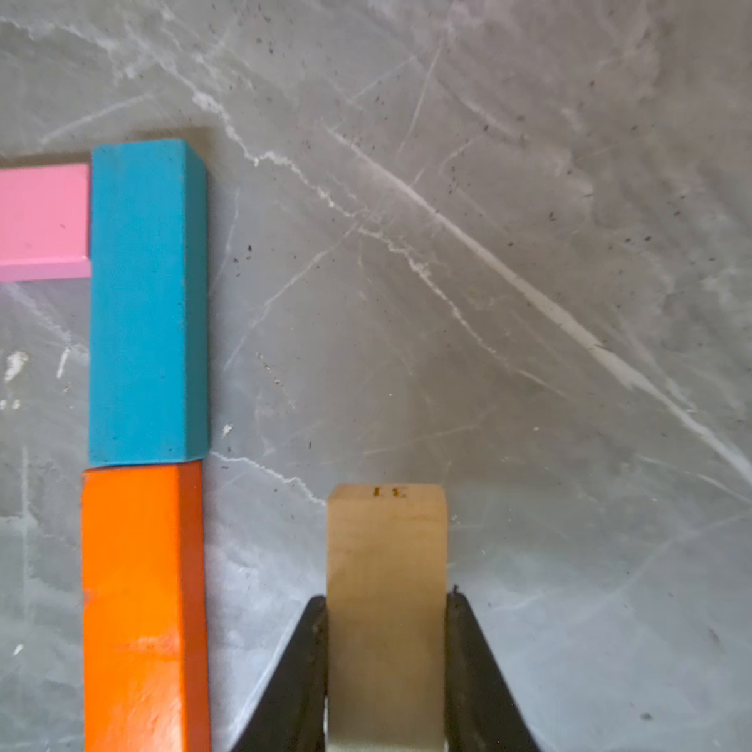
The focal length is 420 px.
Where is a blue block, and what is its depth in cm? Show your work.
Location: (146, 178)
Opposite edges: (145, 142), (149, 464)
Size in the image = √((149 − 145)² + (464 − 142)²) = 322 px
Real size ≈ 9.0 cm
Distance = focal length × real size / size in the image = 420 × 9.0 / 322 = 11.7 cm
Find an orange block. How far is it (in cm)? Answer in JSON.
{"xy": [142, 505], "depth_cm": 12.1}
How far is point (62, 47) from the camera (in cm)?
15.0
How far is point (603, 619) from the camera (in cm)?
12.6
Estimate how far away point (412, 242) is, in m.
0.137
